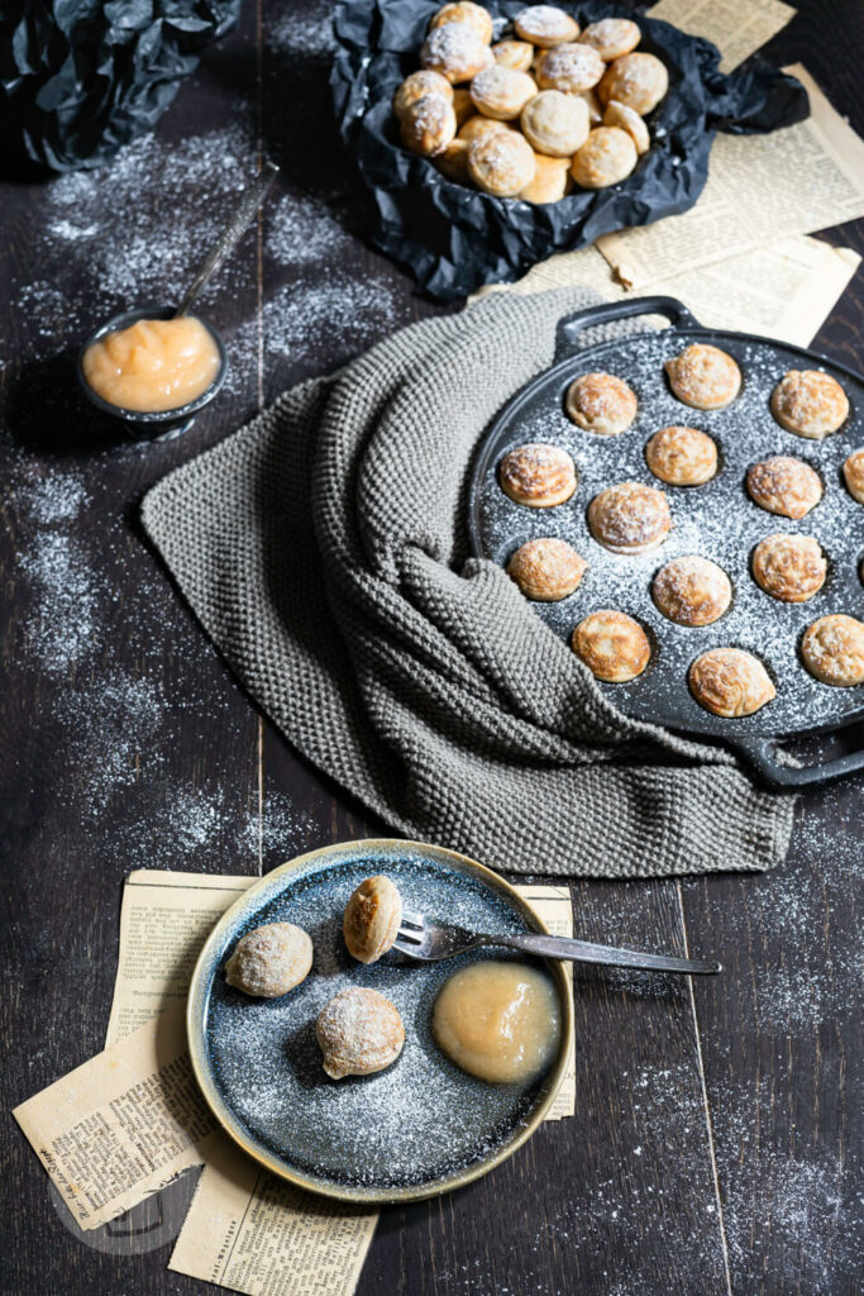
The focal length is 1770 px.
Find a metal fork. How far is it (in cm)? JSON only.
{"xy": [547, 947], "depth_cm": 87.2}
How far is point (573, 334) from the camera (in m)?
1.078
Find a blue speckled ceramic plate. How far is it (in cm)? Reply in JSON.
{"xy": [395, 1101], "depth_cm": 86.8}
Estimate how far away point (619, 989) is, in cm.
91.5
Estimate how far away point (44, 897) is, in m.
0.932
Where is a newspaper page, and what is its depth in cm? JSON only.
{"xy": [120, 1121], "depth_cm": 88.0}
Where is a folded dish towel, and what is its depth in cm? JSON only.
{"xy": [433, 619], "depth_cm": 95.4}
